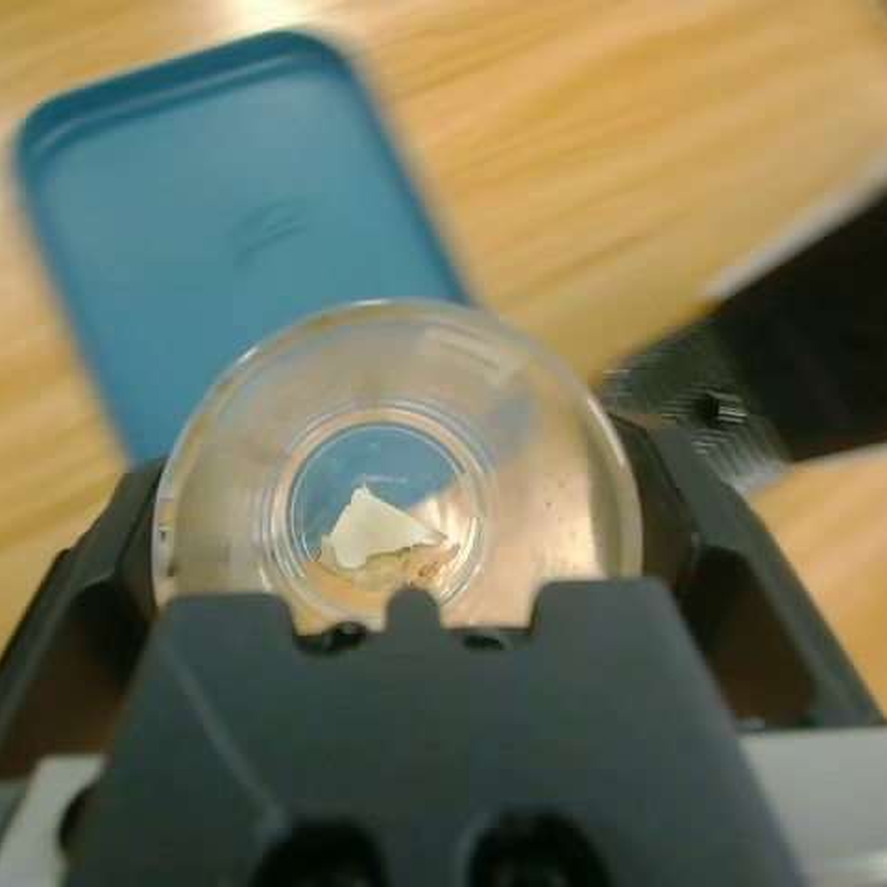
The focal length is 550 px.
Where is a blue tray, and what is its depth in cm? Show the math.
Location: (218, 193)
Endpoints: (63, 298), (385, 139)
Size in the image = √((385 - 63)² + (298 - 139)²) = 359 px
True size ≈ 16.7 cm
Distance = focal length × true size / size in the image = 550 × 16.7 / 359 = 25.6 cm
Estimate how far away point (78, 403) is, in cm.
23.4
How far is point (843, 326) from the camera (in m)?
0.21
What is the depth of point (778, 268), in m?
0.23
